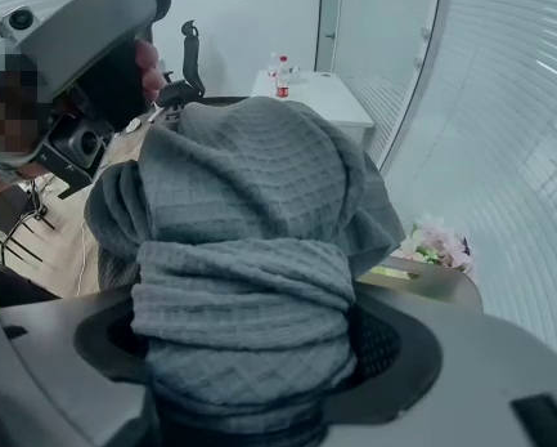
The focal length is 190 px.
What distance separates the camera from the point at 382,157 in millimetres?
756

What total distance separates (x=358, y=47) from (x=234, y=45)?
69.72 inches

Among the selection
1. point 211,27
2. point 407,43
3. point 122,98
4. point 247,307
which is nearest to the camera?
point 247,307

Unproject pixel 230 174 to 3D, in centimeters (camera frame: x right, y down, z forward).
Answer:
(-2.0, -2.1, 8.0)

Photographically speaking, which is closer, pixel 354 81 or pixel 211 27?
pixel 354 81

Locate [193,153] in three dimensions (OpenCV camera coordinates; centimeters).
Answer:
(-3.9, -3.1, 7.9)

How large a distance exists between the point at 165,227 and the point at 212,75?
2.870 m

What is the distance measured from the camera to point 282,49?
69.86 inches

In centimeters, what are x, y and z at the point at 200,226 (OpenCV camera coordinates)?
(-3.1, 0.2, 7.4)

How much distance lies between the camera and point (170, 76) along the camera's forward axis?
1.940 meters

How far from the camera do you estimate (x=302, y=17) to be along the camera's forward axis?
1449 mm

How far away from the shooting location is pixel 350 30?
82.9cm

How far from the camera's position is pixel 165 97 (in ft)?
5.179

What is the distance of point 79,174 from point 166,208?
10.3 cm

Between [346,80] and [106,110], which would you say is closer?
[106,110]

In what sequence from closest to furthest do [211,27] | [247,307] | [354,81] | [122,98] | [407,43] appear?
[247,307] < [122,98] < [407,43] < [354,81] < [211,27]

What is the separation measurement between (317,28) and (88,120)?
2.648m

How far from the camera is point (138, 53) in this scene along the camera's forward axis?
7.0 centimetres

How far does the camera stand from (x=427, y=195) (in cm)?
56.1

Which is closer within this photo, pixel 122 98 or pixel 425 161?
pixel 122 98

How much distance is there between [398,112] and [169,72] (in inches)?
97.01

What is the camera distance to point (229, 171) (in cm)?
8.0

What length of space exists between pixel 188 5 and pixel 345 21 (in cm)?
192.4
